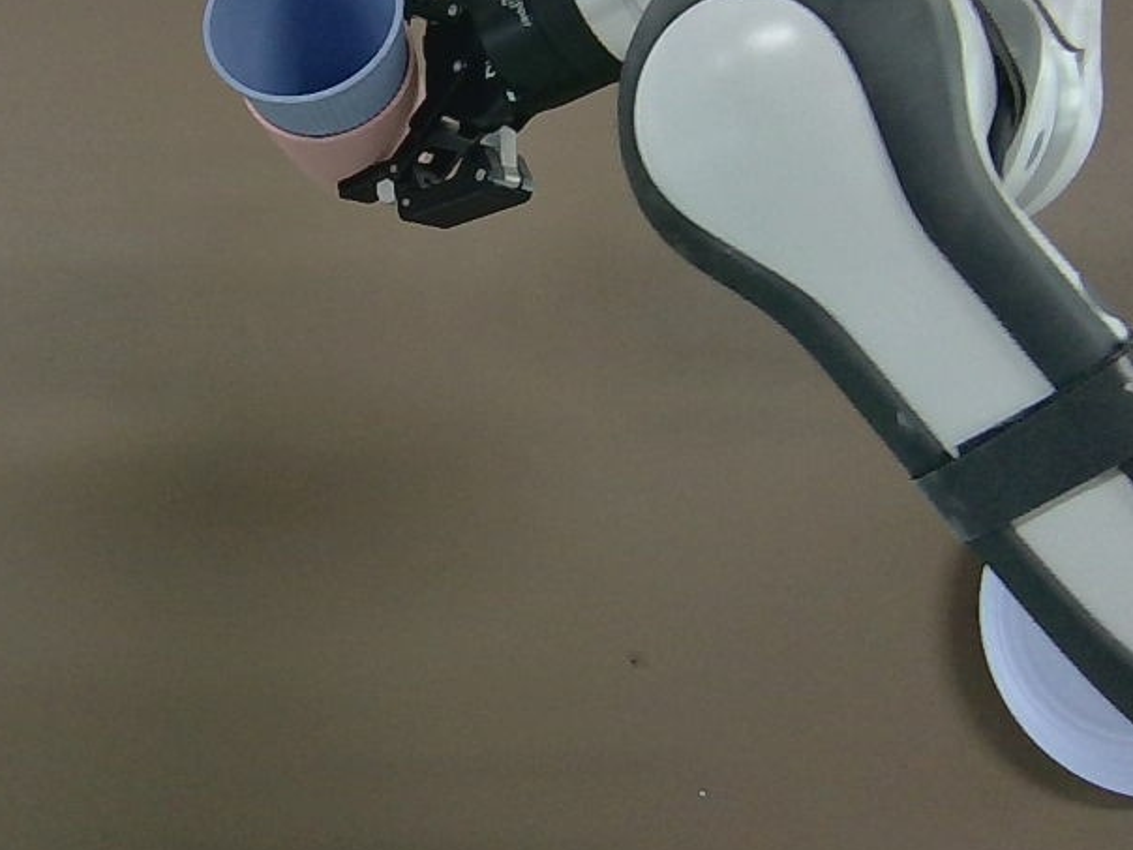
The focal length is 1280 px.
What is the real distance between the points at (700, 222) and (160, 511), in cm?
56.5
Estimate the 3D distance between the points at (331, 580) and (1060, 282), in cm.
59.2
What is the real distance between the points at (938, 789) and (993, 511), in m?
0.58
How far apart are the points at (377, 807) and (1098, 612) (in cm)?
58.6
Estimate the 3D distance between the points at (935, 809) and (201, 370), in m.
0.55
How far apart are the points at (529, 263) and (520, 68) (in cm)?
36.6
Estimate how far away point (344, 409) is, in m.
0.85
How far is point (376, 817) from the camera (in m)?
0.82
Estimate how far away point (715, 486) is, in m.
0.85
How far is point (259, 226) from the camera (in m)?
0.87
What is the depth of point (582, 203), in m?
0.87
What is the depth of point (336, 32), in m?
0.60
